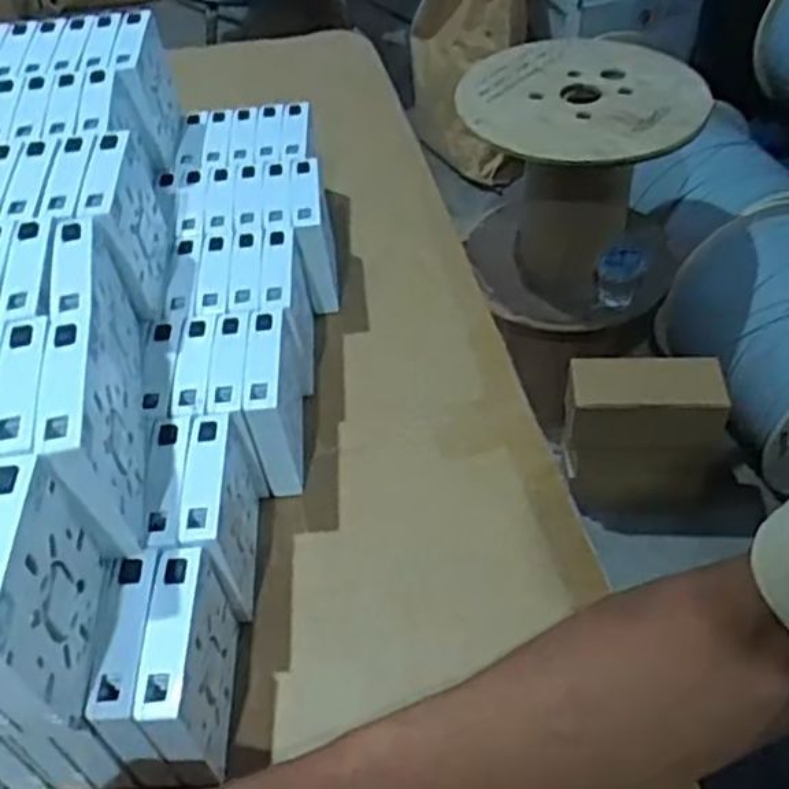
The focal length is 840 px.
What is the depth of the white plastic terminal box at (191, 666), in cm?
41.6
